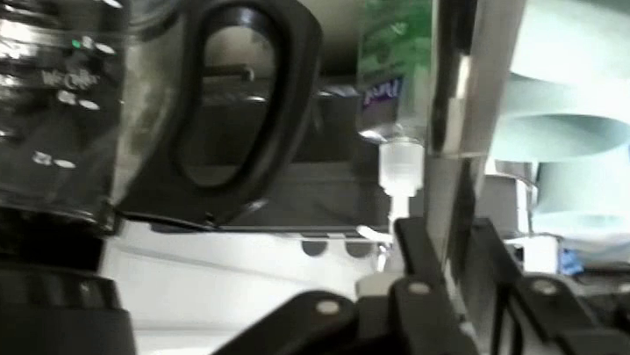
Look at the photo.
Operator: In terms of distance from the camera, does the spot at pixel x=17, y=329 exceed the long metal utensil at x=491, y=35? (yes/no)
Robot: Yes.
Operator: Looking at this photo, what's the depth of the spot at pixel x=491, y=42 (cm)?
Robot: 13.1 centimeters or so.
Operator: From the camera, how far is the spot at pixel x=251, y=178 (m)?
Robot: Its depth is about 0.277 meters.
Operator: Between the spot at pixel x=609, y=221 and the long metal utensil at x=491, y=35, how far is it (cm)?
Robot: Roughly 49.7 centimeters in a straight line.
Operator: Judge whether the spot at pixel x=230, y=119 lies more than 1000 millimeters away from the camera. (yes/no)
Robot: No.
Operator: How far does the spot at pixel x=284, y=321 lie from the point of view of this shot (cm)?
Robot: The camera is 11.5 centimeters from the spot at pixel x=284, y=321.
